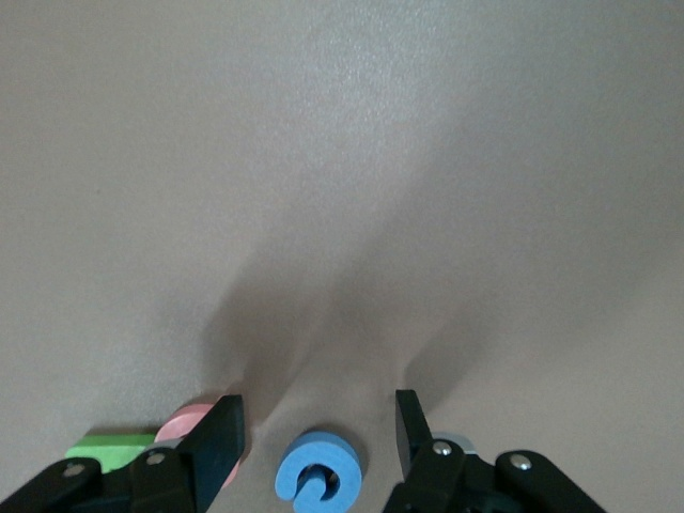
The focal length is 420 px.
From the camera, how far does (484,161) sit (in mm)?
153

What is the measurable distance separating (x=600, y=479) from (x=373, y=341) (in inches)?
4.26

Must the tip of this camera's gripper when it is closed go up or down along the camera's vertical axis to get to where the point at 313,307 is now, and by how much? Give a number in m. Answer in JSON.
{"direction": "up", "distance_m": 0.041}

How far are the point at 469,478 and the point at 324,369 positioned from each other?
0.223 feet

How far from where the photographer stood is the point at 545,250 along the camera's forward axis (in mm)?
157

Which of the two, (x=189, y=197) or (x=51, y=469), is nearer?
(x=51, y=469)

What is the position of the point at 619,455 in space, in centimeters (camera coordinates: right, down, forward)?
(11.0, 7.9, 16.4)

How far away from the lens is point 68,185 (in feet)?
0.496

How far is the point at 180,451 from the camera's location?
0.112 meters

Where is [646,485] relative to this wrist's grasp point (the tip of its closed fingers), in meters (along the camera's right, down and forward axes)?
(0.132, 0.032, 0.001)

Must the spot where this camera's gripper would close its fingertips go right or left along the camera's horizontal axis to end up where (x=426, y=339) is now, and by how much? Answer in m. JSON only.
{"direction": "right", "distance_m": 0.042}

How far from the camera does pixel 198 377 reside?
0.158 metres

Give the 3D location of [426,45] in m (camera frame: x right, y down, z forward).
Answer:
(0.030, -0.078, 0.150)

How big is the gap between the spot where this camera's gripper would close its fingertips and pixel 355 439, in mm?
19

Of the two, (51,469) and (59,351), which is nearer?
(51,469)

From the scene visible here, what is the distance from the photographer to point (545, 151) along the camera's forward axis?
154 millimetres

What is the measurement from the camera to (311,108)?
15.1 centimetres

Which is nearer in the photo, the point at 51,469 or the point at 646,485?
the point at 51,469

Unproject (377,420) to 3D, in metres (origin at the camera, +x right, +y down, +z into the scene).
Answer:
(0.013, 0.063, 0.161)

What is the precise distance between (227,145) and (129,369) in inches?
3.64

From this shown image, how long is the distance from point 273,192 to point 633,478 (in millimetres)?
182

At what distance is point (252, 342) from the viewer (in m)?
0.157

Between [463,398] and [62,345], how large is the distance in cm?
15.5

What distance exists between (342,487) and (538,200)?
131 mm

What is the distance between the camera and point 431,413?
0.528 ft
